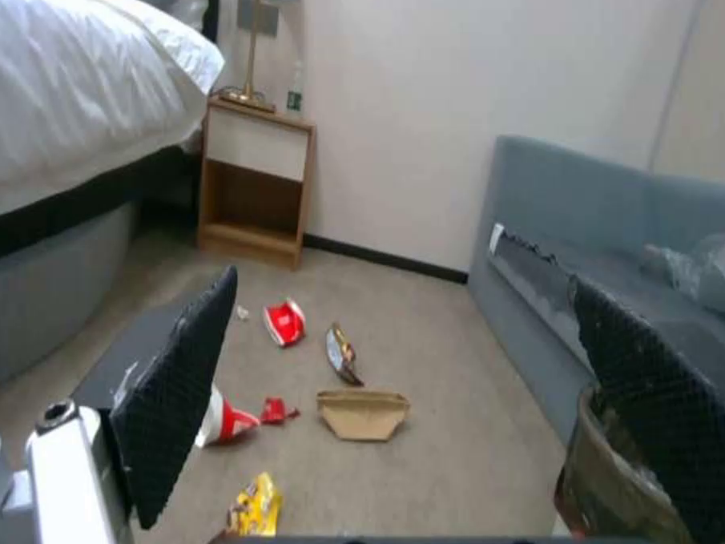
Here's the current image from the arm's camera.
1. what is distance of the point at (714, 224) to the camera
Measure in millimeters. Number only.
1318
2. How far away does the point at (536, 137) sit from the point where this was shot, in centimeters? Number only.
176.0
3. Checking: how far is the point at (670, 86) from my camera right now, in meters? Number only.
1.757
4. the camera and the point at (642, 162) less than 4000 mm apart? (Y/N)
Y
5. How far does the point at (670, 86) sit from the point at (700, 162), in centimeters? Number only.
34.4
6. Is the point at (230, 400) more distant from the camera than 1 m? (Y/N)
N
